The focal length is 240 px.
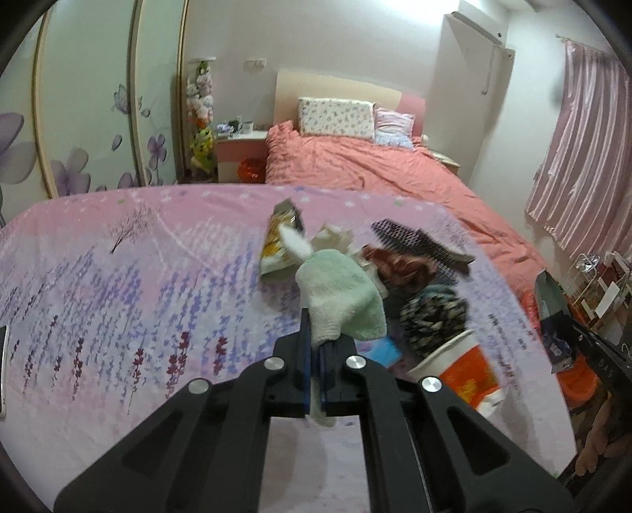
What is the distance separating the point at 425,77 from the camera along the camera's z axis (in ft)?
5.888

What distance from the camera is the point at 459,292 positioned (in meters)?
0.294

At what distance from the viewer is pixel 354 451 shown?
0.471ft

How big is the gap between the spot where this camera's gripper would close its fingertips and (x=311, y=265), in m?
0.033

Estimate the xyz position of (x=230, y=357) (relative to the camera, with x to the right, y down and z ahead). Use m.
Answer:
(-0.076, 0.089, 0.196)

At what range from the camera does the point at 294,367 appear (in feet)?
0.265

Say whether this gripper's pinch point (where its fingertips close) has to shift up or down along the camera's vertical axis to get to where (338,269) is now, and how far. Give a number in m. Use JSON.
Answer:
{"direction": "up", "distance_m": 0.028}

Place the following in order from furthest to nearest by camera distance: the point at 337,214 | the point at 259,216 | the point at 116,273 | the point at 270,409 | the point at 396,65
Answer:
the point at 396,65, the point at 337,214, the point at 259,216, the point at 116,273, the point at 270,409

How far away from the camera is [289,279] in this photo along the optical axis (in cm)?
27.8

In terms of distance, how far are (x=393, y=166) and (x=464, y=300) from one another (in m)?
1.538

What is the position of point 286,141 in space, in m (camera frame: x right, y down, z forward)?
(-0.194, -0.817, 1.553)

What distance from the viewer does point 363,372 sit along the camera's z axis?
74 mm

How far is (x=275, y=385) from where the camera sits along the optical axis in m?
0.073

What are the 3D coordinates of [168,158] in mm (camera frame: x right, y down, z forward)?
(-1238, -846, 1668)

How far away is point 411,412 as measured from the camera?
6.5 centimetres

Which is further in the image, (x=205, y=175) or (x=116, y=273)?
(x=205, y=175)

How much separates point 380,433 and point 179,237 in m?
0.345

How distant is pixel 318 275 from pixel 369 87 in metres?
2.353

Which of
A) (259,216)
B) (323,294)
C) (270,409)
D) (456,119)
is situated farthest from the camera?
(456,119)

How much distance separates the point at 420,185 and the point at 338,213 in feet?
3.853

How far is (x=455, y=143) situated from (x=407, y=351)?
119.26 inches

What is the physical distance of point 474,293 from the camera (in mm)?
297

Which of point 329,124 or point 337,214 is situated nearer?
point 337,214

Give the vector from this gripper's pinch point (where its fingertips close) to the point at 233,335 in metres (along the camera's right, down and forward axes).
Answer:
(-0.077, 0.039, 0.084)

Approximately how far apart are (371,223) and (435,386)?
13.79 inches

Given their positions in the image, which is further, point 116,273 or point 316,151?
point 316,151

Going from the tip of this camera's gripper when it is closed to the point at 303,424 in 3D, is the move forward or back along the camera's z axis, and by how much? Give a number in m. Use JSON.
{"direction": "forward", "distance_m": 0.029}
